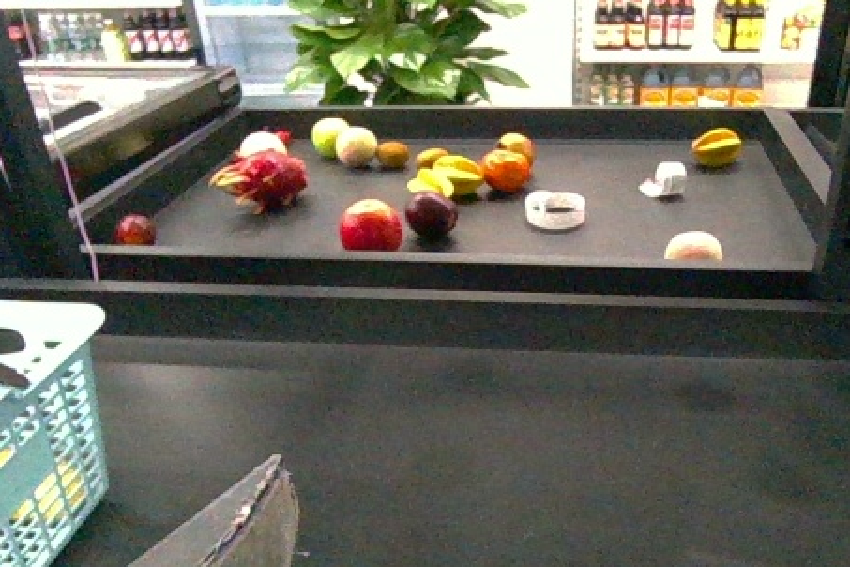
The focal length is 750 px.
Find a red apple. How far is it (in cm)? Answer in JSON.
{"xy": [368, 228], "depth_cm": 110.1}
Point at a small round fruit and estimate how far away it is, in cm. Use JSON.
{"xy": [432, 214], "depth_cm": 116.5}
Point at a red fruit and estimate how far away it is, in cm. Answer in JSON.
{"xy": [136, 231], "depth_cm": 114.8}
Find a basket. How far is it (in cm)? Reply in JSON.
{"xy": [15, 477], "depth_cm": 56.8}
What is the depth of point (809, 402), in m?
0.82
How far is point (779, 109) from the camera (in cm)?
157.0
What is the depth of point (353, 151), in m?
1.45
